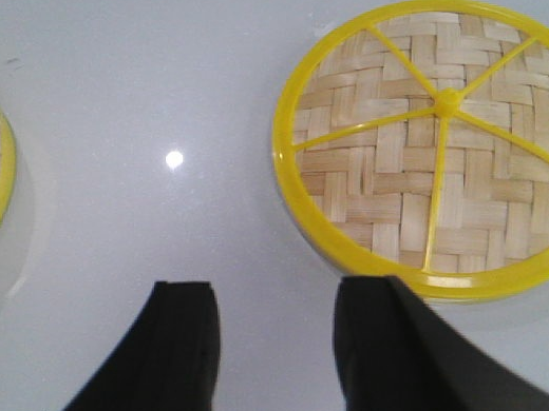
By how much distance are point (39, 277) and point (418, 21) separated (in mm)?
318

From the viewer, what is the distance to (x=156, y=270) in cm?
34.5

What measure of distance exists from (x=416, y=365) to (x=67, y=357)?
0.976ft

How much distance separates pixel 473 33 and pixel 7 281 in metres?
0.360

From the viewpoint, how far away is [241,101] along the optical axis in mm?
390

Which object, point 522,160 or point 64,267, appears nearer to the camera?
point 522,160

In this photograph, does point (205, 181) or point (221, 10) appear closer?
point (205, 181)

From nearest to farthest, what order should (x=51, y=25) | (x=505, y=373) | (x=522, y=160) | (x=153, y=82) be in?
(x=505, y=373) → (x=522, y=160) → (x=153, y=82) → (x=51, y=25)

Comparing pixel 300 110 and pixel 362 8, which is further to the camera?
pixel 362 8

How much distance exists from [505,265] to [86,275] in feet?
0.856

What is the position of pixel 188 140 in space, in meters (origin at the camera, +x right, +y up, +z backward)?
(-0.064, 0.048, -0.381)

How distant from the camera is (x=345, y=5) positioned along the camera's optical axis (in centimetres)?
41.5

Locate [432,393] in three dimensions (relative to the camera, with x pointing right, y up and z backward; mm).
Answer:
(22, -27, -76)

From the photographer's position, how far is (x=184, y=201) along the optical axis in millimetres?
362

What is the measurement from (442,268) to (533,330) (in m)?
0.063

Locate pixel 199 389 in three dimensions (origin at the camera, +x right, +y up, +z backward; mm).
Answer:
(-11, -28, -81)

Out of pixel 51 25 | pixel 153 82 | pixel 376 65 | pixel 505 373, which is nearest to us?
pixel 505 373

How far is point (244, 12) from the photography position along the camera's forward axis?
16.66 inches

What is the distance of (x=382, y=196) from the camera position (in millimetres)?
316

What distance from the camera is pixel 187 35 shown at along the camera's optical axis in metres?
0.419

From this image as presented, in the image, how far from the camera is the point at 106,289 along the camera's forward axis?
343 millimetres

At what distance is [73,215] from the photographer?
14.44 inches
